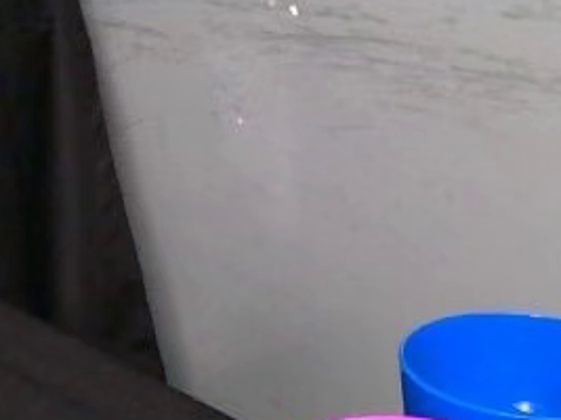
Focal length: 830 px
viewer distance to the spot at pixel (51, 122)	92.3 cm
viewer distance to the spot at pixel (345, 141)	73.6 cm
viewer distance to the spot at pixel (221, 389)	102.0 cm
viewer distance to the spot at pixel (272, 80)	77.7 cm
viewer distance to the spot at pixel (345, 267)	79.1 cm
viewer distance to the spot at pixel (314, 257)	81.7 cm
